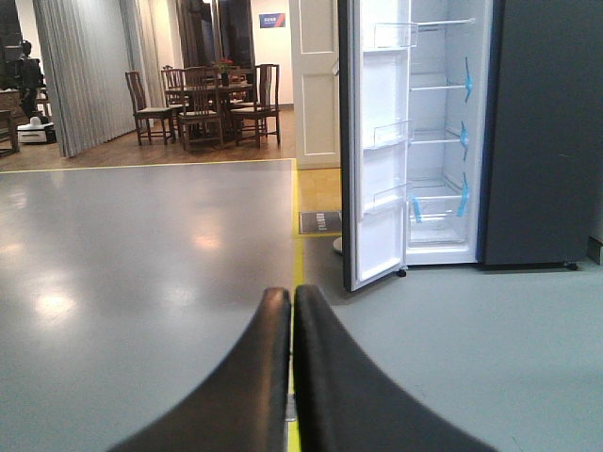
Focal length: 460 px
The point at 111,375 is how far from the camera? 160.3 cm
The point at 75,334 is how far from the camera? 186.5 cm
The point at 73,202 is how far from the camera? 383.3 cm
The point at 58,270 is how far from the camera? 249.9 cm
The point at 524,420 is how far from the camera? 130.7 cm
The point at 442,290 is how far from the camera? 205.2 cm
